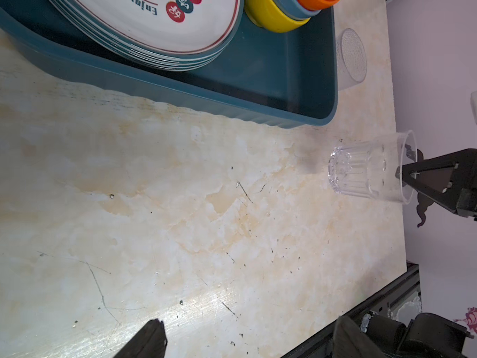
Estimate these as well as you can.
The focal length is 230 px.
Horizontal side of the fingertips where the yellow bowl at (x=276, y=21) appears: right
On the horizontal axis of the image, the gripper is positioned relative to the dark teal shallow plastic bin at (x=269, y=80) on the left.
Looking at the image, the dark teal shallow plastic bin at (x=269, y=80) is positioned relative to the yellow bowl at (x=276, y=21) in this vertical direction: down.
